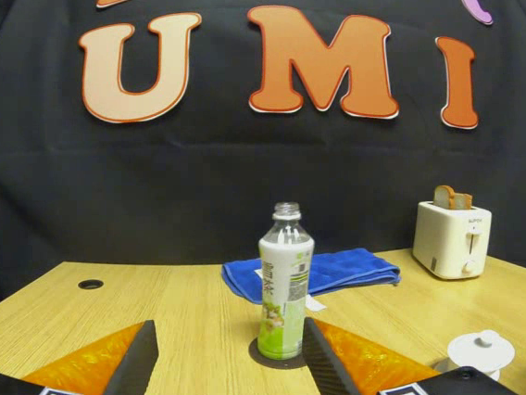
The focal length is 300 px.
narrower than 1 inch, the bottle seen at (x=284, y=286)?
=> Nope
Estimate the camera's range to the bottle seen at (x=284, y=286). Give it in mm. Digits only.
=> 317
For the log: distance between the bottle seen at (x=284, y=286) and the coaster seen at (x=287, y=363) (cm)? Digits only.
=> 13.6
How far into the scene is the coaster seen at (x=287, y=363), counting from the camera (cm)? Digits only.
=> 33.0
